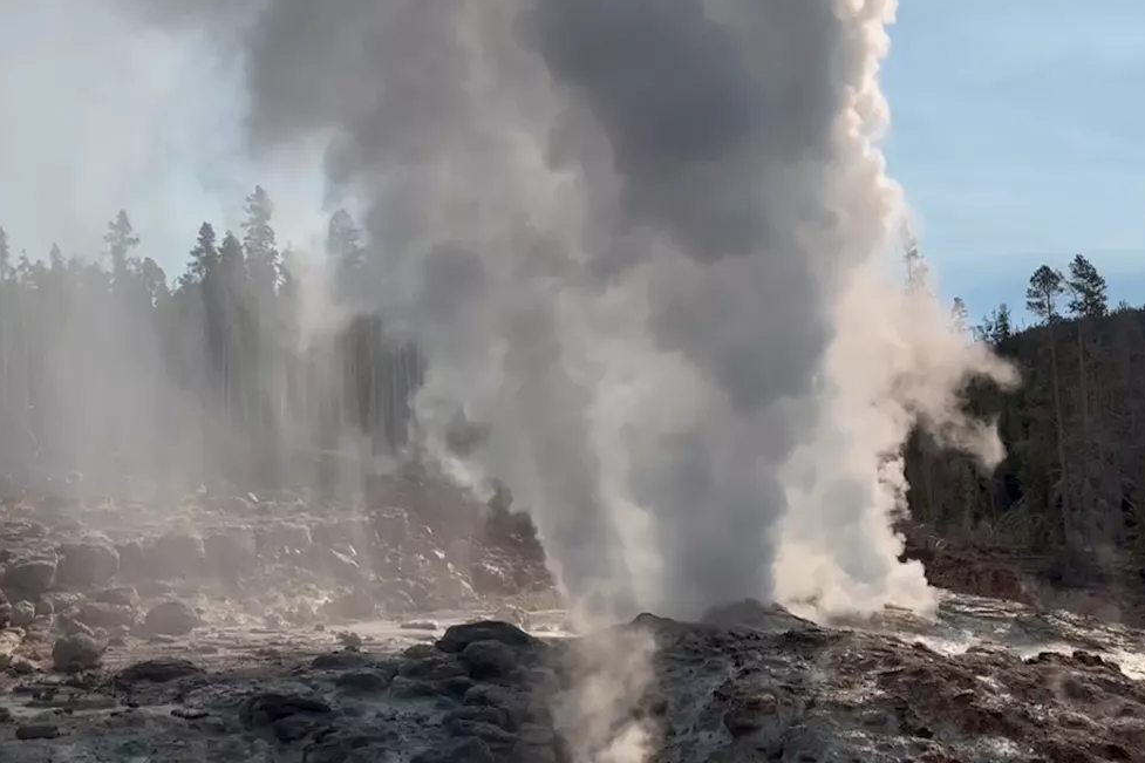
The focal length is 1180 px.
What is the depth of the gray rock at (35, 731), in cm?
898.4
